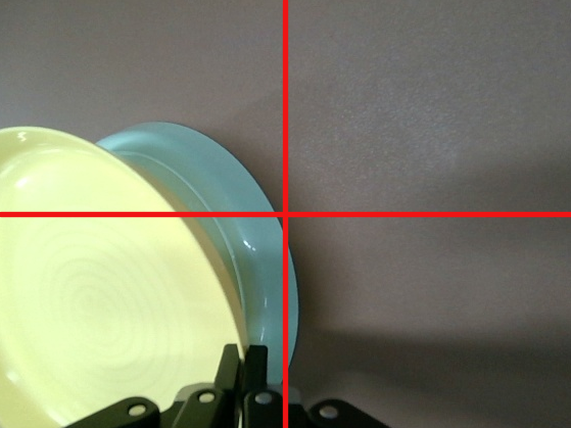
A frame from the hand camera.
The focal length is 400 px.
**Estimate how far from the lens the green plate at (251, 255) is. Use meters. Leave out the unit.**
0.199

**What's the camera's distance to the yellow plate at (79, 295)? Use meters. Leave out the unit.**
0.209

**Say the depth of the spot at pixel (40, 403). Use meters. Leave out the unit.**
0.229

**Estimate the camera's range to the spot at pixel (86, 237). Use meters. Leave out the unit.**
0.195

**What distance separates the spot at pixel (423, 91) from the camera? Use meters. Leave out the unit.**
0.157

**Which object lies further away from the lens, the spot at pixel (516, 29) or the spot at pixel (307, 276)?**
spot at pixel (307, 276)

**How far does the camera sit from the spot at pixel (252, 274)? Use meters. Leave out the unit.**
0.199

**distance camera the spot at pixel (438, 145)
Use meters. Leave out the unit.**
0.157

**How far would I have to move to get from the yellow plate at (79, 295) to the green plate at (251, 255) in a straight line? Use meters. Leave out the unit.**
0.098

